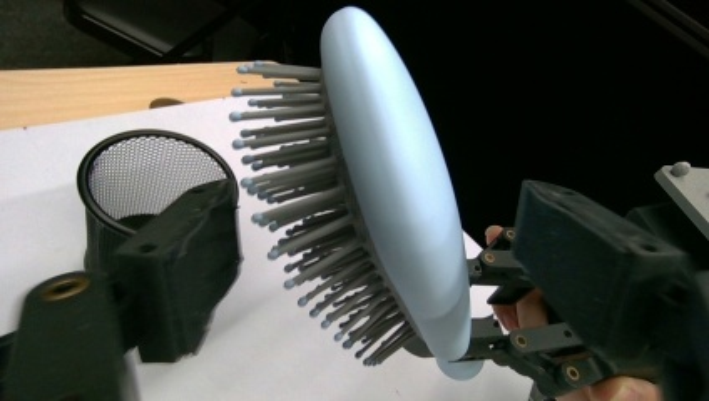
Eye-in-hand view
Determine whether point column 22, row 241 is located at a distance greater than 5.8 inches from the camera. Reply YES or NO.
YES
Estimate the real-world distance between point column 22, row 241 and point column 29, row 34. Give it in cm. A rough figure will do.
139 centimeters
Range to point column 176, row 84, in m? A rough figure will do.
0.47 meters
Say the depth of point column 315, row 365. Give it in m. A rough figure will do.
0.30 meters
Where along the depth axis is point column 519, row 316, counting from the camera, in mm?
212 millimeters
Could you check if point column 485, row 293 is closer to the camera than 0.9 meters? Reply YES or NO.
YES
